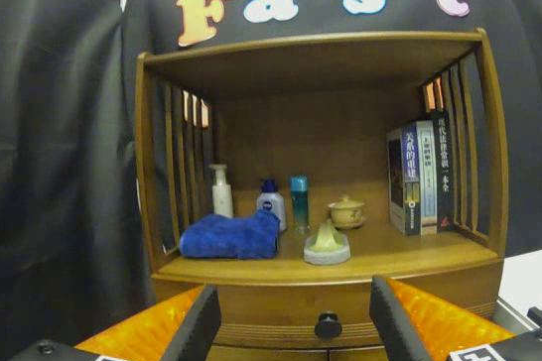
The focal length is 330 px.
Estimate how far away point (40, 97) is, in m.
0.94
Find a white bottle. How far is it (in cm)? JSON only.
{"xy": [223, 203], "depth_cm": 79.7}
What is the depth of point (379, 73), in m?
0.70
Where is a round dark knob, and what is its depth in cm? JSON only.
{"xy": [329, 327], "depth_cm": 41.8}
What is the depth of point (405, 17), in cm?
140.9
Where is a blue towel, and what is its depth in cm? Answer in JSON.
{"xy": [240, 238], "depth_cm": 55.6}
